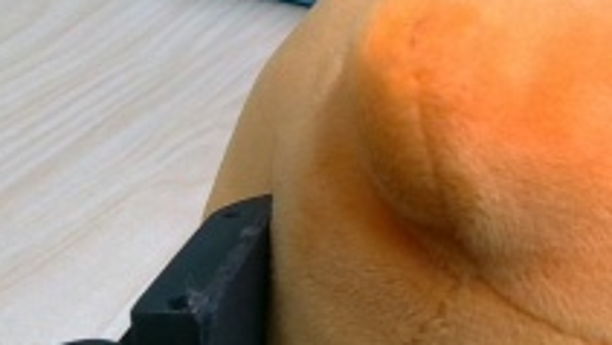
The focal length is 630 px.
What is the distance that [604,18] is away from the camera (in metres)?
0.075

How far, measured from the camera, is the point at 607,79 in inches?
2.75

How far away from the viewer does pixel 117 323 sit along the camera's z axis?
185mm

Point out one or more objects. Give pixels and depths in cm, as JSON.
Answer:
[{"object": "orange plush", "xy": [494, 239], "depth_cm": 6.5}]

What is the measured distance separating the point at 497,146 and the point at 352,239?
2.0 cm

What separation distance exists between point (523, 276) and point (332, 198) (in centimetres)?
2.4

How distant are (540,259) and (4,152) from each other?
21.1cm

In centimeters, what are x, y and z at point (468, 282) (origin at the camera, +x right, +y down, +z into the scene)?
(1.8, 1.2, 6.7)

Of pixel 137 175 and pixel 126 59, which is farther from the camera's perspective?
pixel 126 59

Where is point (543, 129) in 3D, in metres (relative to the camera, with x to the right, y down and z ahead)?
(0.026, -0.005, 0.065)

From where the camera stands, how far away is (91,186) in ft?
0.739

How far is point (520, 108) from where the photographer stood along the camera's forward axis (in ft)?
0.215

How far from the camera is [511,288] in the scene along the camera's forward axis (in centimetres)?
6.6

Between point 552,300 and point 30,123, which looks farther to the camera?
point 30,123

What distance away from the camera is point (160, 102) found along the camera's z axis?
0.266 metres

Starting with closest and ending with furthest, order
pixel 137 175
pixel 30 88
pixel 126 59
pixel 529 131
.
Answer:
pixel 529 131 → pixel 137 175 → pixel 30 88 → pixel 126 59

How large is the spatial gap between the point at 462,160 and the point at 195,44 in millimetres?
253

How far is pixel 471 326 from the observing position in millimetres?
67
